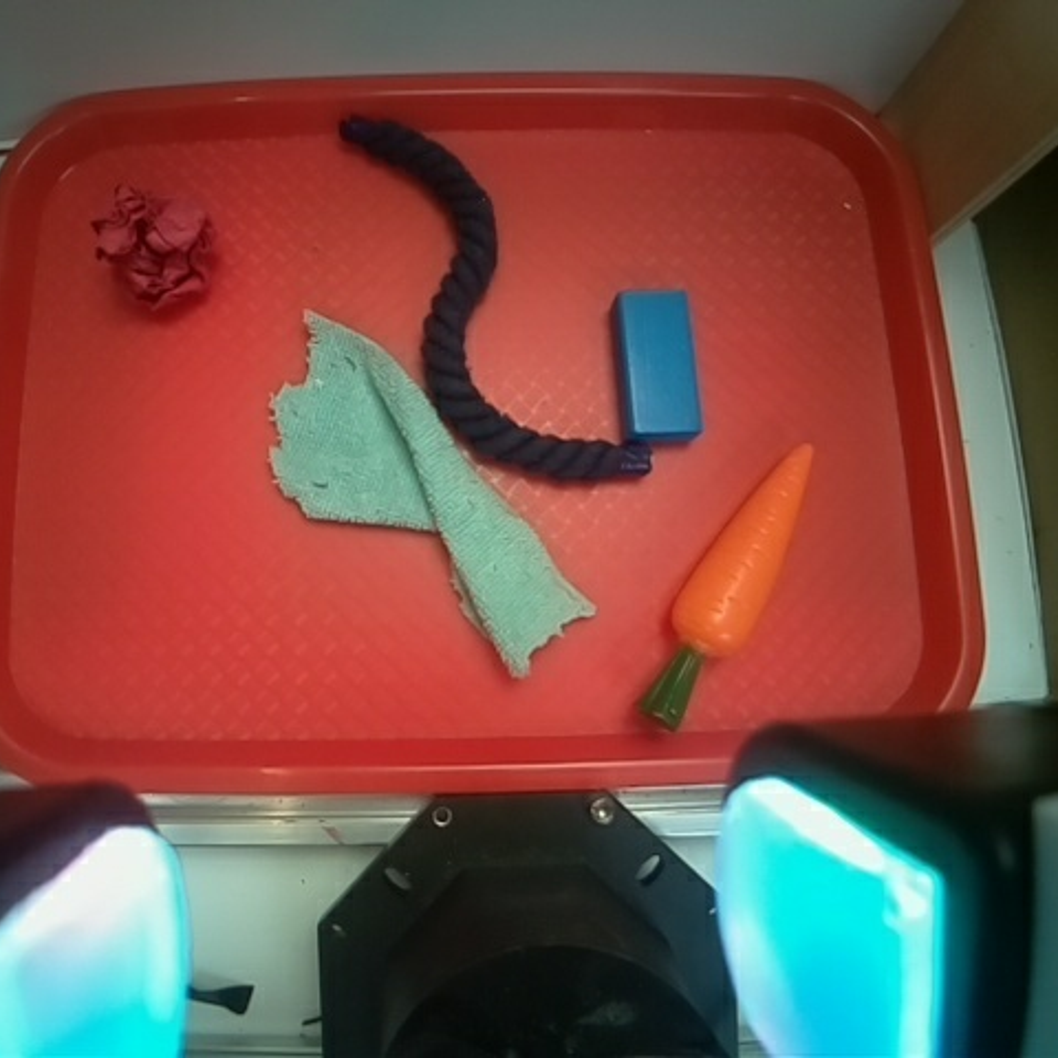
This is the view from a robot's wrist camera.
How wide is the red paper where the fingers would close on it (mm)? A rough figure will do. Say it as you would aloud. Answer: forty-seven millimetres
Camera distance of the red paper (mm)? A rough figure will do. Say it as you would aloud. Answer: three hundred four millimetres
